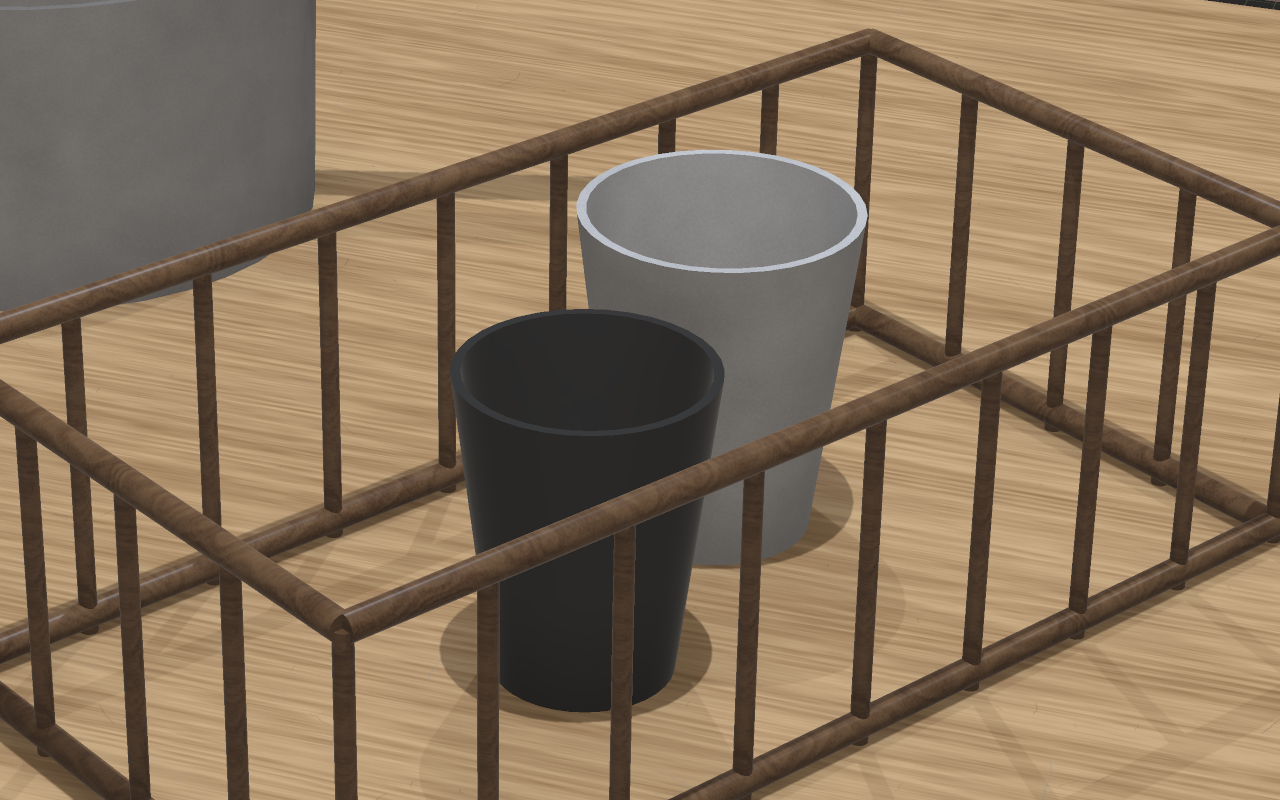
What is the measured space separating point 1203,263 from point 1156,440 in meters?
0.119

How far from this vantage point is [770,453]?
38.09 inches

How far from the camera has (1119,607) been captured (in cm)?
110.4

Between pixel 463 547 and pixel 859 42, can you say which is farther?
pixel 859 42

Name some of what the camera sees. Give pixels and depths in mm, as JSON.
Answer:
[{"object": "cup", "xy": [736, 309], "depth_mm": 1079}]

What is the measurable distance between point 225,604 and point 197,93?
1.239ft

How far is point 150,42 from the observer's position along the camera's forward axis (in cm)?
124.3

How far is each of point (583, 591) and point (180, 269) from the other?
15.2cm

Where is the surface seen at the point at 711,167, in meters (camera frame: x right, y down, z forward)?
(0.023, -0.074, 1.149)

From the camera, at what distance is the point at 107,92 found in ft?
4.085

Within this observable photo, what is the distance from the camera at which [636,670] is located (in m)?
1.055

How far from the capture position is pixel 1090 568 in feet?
3.576

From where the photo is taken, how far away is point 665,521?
3.375 ft

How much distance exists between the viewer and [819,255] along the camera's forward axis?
1.083m

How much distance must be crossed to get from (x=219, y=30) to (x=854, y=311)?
242 mm

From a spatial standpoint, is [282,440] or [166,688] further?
[282,440]

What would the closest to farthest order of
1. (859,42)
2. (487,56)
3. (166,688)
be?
(166,688) → (859,42) → (487,56)

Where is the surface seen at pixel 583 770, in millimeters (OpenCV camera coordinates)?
(-16, 105, 1031)
